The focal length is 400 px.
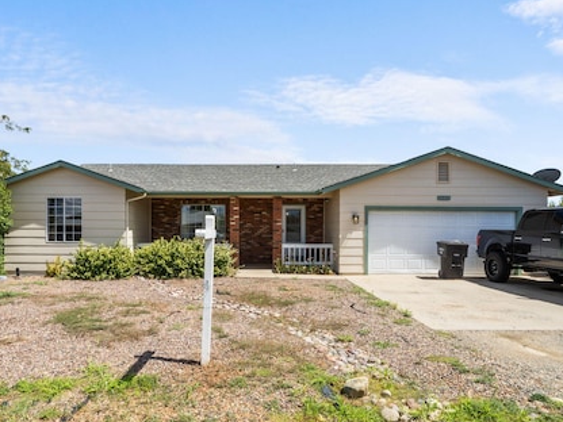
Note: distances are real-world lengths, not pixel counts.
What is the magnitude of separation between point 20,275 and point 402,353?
11897 mm

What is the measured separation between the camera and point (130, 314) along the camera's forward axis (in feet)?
21.6

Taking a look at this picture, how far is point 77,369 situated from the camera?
3.99m

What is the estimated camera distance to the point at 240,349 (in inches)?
188

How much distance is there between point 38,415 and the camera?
3040 mm

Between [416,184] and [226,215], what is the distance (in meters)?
6.94

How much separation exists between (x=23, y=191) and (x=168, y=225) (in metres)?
5.04

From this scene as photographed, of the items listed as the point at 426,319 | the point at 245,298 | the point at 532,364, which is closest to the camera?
the point at 532,364

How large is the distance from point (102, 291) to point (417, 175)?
9950 mm

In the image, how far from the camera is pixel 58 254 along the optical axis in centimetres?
1198

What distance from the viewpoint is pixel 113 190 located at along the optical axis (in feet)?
40.5

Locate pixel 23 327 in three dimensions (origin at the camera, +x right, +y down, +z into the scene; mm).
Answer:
(-3862, 1755, 5611)

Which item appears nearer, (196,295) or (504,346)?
(504,346)

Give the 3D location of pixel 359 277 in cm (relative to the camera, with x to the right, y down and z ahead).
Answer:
(239, 211, 1234)

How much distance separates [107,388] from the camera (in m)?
3.53

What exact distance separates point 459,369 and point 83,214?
453 inches

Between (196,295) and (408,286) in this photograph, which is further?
(408,286)

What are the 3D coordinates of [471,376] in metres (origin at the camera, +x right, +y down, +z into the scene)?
(1.96, 1.72, 4.10)

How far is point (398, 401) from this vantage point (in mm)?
3521

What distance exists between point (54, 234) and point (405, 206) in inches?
441

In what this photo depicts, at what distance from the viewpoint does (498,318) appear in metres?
6.93

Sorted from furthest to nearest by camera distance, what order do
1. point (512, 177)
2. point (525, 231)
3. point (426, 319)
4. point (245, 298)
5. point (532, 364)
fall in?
point (512, 177) → point (525, 231) → point (245, 298) → point (426, 319) → point (532, 364)

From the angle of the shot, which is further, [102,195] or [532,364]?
[102,195]
